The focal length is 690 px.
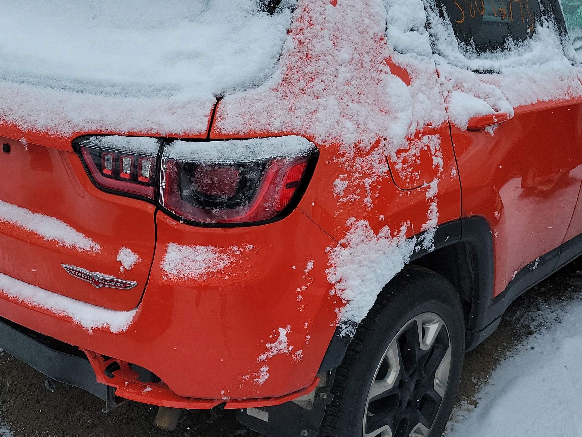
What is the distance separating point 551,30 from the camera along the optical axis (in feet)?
9.44

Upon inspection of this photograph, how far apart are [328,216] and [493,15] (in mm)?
1242

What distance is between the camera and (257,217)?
1697mm

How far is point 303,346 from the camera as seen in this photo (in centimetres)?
184

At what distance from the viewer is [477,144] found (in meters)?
2.27

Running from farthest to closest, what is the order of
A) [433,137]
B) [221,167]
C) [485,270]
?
[485,270] → [433,137] → [221,167]

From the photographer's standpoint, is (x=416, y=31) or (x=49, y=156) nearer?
(x=49, y=156)

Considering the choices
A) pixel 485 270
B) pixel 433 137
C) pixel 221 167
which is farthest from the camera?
pixel 485 270

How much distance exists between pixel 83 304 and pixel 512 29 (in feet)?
6.11

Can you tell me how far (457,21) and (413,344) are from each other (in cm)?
110

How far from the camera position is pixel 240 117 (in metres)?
1.65

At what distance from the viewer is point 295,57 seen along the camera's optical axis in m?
1.77

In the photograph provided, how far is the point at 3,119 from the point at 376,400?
141cm

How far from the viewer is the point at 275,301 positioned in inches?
69.1

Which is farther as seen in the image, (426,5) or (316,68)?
(426,5)

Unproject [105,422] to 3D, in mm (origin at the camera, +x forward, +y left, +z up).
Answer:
(2752, 733, -802)

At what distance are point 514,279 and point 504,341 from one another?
0.86 meters

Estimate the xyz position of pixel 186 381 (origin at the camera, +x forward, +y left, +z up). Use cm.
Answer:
(180, 27, -42)

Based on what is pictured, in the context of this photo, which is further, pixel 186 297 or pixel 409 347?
pixel 409 347

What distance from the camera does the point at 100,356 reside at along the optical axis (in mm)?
1885

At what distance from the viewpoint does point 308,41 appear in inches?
70.8

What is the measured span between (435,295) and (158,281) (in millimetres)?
984

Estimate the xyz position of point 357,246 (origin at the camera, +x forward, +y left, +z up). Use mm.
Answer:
(1871, -177, -75)
